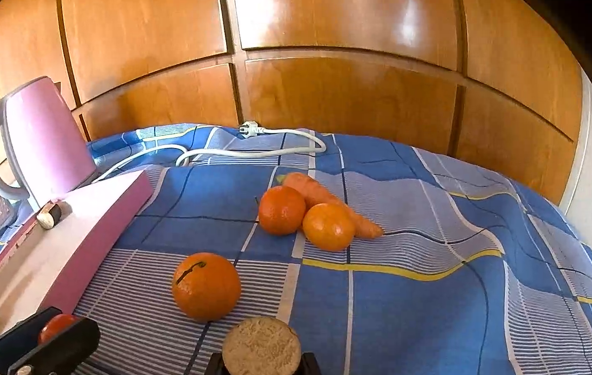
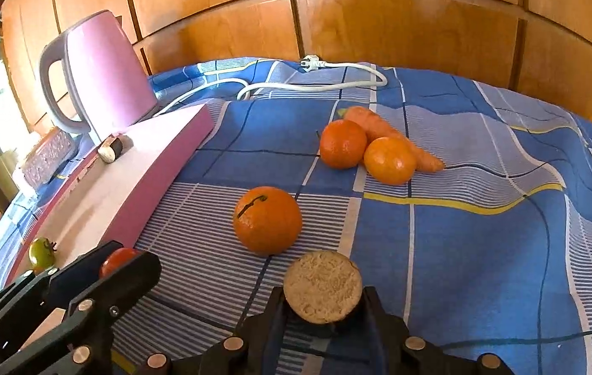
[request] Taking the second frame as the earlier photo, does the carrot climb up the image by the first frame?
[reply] no
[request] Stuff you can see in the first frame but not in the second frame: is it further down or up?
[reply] up
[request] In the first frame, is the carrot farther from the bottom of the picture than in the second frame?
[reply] no
